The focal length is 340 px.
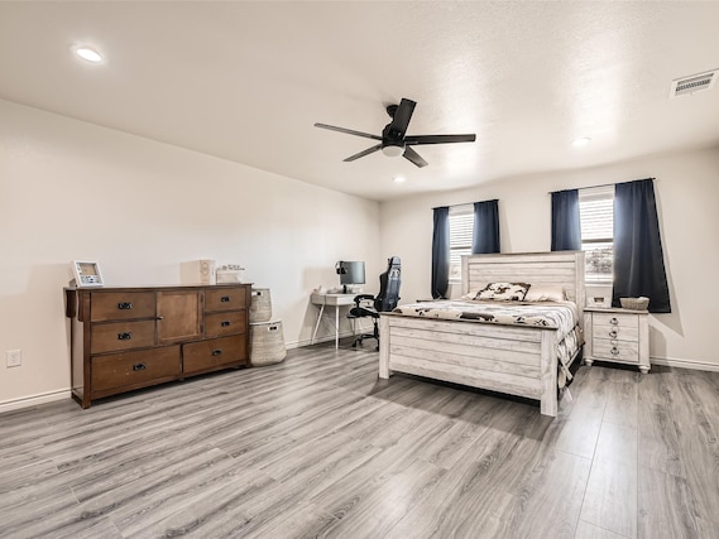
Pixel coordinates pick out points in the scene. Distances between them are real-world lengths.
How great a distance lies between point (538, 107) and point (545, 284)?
2549 millimetres

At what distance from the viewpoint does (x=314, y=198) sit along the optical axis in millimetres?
5335

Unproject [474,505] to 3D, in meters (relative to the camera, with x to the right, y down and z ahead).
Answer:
(0.55, 1.12, 1.59)

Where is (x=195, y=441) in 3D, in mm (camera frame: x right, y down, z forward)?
(-1088, 1137, 2214)

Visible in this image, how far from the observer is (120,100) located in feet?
8.93

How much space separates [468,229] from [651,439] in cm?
383

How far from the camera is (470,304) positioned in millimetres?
3995

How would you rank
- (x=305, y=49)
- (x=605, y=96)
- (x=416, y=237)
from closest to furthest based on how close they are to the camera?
1. (x=305, y=49)
2. (x=605, y=96)
3. (x=416, y=237)

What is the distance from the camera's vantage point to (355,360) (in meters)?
4.28

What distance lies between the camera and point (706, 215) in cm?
379

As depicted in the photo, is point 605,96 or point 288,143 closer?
point 605,96

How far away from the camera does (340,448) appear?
2.11 metres

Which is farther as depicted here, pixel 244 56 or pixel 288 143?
pixel 288 143

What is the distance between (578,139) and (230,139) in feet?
12.0

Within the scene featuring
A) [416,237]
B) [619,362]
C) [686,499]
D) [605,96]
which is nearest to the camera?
[686,499]

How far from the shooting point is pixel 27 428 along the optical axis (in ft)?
7.89

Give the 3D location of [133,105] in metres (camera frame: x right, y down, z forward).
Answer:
(-1.90, -1.38, 2.80)

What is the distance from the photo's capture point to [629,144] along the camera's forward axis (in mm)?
3645

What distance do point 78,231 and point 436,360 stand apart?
3541 mm

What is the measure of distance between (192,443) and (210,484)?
20.4 inches

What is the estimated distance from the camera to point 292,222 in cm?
500

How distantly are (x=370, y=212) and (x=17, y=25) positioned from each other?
198 inches

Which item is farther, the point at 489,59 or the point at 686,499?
the point at 489,59
